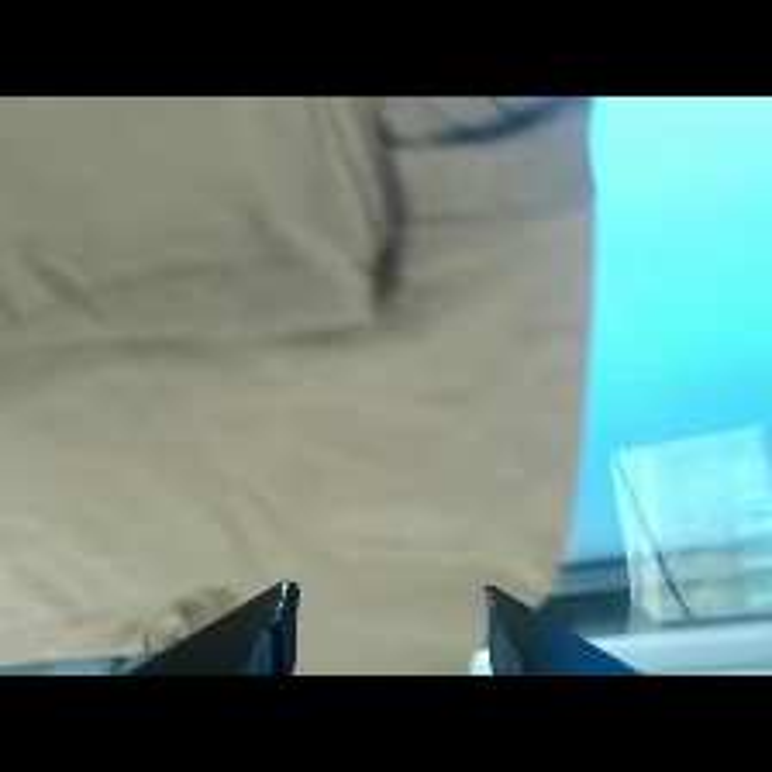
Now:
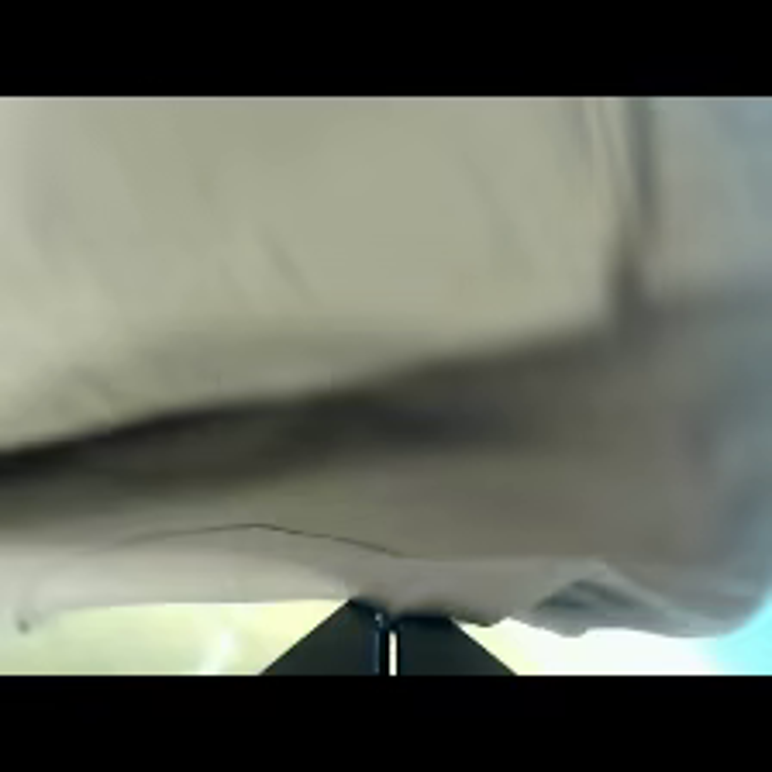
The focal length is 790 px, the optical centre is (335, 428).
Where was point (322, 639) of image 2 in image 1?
on the gripper
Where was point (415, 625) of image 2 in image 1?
on the gripper
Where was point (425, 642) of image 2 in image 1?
on the gripper
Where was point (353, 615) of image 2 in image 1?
on the gripper
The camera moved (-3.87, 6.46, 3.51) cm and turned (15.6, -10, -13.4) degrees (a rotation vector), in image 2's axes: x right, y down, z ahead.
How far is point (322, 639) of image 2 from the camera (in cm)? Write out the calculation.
Same point in image 1: it moves with the camera, so can't triangulate
Depth by eye ≈ 15.2 cm
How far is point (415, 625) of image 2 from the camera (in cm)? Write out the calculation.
Same point in image 1: it moves with the camera, so can't triangulate
Depth by eye ≈ 16.1 cm
